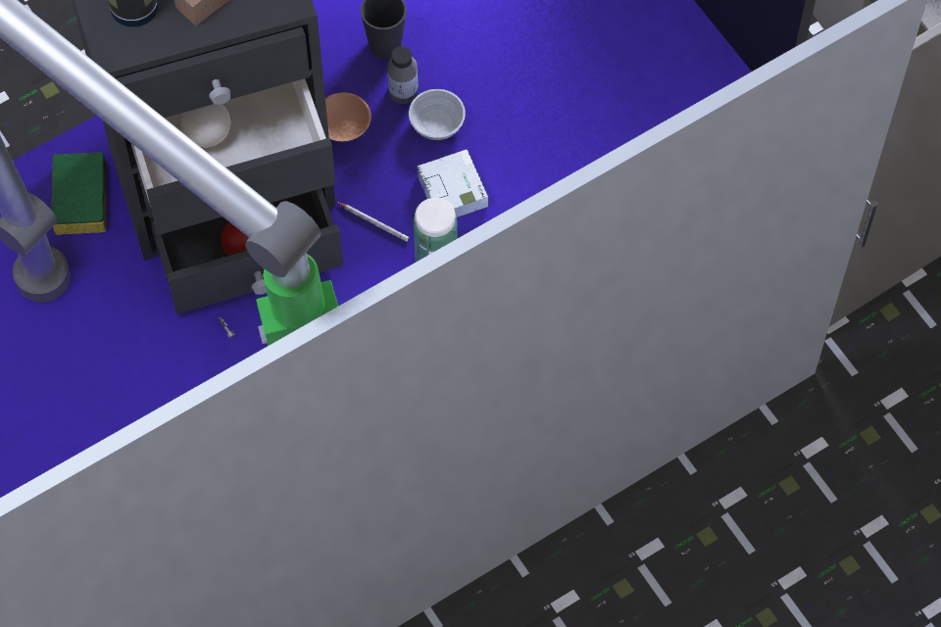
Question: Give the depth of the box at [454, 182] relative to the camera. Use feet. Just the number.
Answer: 11.8

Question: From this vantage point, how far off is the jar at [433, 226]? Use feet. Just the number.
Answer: 11.3

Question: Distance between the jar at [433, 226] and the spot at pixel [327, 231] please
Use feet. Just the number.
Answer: 0.5

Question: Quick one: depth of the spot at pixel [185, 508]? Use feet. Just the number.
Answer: 10.2

